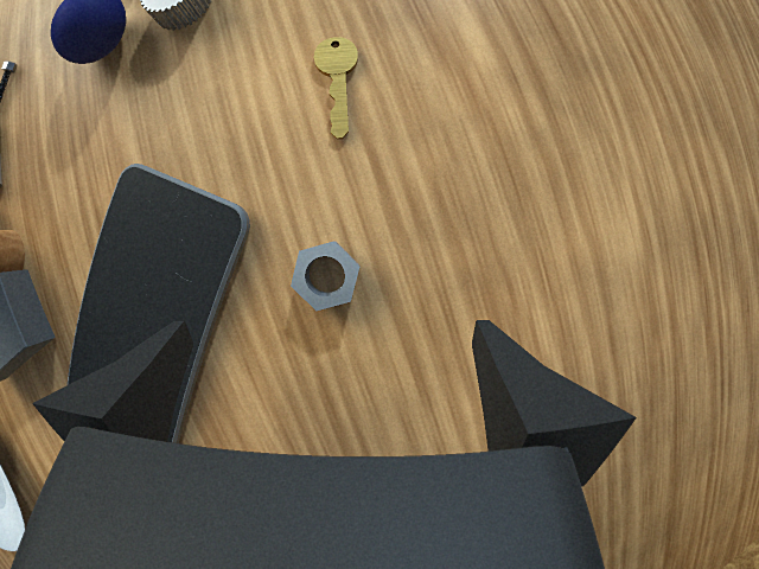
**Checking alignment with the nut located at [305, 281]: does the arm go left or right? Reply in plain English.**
To grasp the nut located at [305, 281], the jaws have to slide left.

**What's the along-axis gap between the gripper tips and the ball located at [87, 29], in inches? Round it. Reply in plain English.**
Depth-wise, along the approach, the ball located at [87, 29] lies in front of the fingers by 3 inches.

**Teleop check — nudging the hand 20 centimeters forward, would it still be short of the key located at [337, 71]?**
Nope

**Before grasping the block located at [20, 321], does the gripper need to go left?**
Yep

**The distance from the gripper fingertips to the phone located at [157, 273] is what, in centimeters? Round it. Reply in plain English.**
The phone located at [157, 273] sits 9 centimeters from the gripper's fingertips.

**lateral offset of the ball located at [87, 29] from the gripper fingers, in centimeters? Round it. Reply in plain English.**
Laterally, the ball located at [87, 29] lies away from the gripper tips by 12 centimeters to the left.

